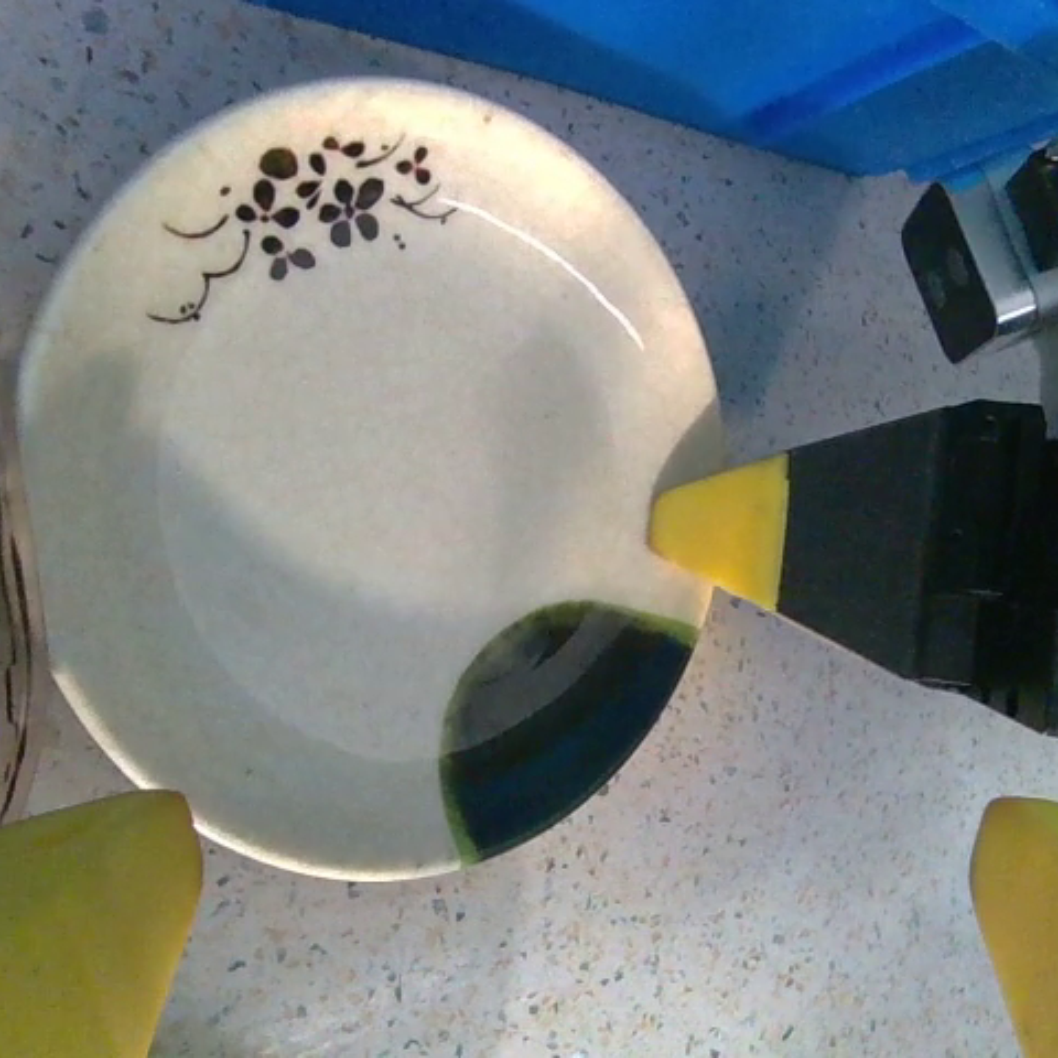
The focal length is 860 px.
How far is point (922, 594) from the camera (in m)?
0.177
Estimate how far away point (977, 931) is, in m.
0.335
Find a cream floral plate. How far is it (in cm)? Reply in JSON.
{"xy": [351, 441], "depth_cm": 17.2}
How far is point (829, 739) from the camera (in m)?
0.279
